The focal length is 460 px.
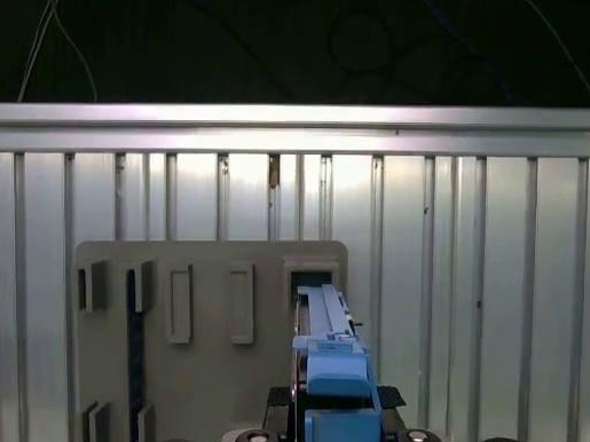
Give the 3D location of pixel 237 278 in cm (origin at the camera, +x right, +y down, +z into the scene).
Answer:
(-4.3, 4.3, 34.0)

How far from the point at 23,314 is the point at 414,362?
12.29 inches

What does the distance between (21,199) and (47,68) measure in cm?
102.6

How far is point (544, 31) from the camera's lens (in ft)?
3.832

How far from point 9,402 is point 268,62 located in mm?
1009

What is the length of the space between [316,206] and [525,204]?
16.3 centimetres

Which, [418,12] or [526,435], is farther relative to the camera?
[418,12]

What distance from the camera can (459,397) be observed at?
13.90 inches

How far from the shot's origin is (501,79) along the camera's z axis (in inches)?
46.11

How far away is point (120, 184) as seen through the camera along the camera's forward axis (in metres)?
0.360

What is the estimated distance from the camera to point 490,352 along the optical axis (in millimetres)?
352

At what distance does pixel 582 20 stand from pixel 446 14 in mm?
354

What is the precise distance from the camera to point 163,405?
35.0cm

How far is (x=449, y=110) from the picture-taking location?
350mm

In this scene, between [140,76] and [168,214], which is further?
[140,76]

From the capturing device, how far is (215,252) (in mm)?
346

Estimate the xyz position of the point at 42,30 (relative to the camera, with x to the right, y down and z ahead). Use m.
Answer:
(-0.663, -0.501, 1.204)

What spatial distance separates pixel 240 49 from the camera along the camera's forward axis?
118.8cm

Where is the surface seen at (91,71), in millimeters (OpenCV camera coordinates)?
(-535, -392, 1201)

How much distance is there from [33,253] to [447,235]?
12.80 inches

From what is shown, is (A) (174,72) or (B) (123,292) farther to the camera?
(A) (174,72)
